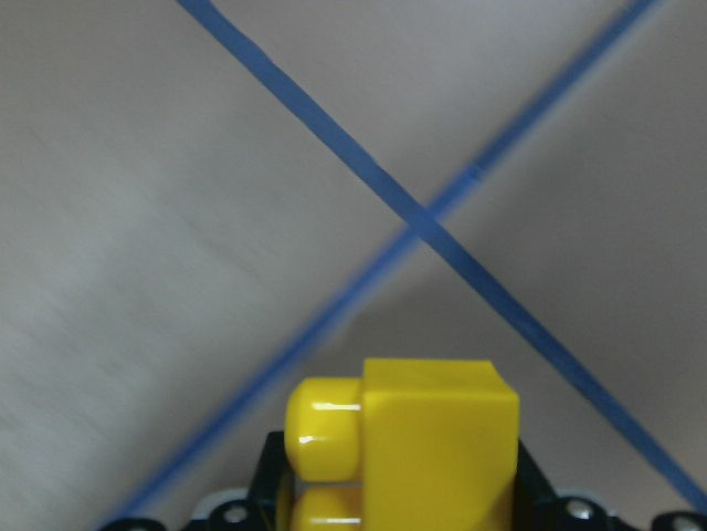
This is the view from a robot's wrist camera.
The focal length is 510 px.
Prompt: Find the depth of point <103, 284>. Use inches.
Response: 8.7 in

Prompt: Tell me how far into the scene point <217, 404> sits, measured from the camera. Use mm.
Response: 228 mm

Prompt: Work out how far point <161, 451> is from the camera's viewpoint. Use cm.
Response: 22.7 cm

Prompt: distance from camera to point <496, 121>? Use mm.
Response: 229 mm

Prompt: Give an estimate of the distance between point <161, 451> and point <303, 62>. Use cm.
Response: 18.2 cm

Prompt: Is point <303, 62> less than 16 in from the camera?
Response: Yes

